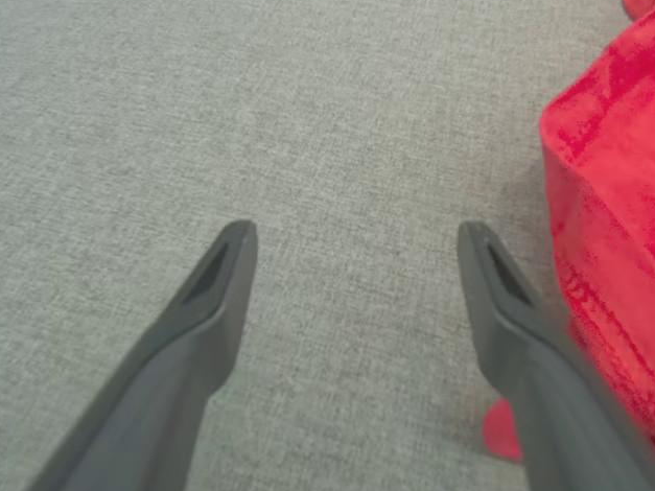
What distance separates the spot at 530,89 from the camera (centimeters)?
17.9
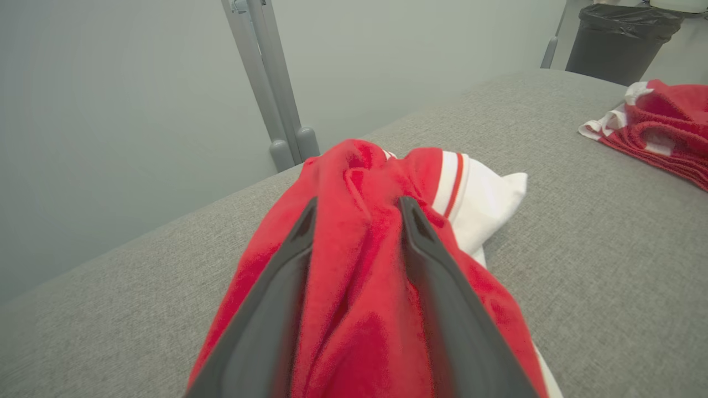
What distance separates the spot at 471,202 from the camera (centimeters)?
14.9
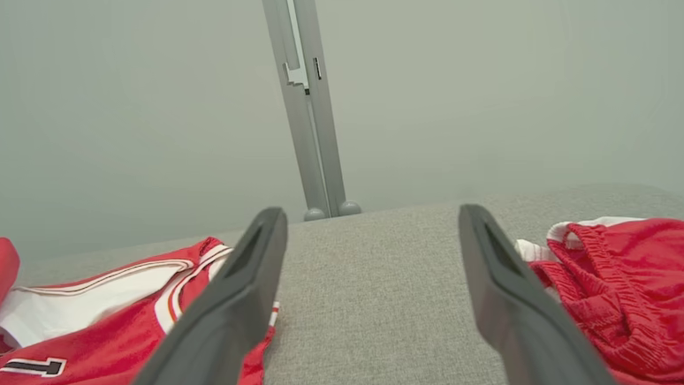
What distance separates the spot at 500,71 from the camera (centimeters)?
70.7
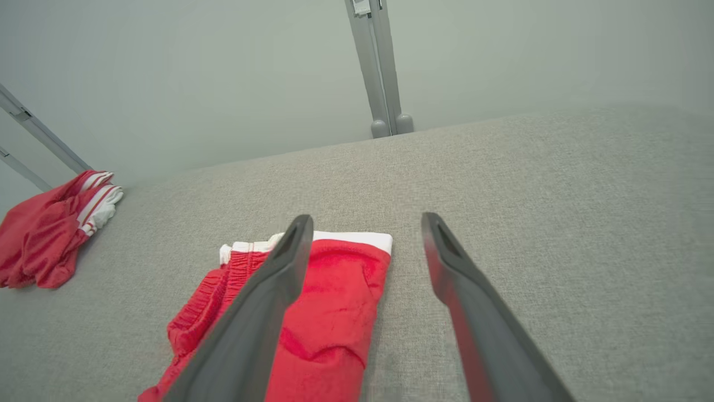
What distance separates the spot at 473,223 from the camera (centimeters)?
25.6
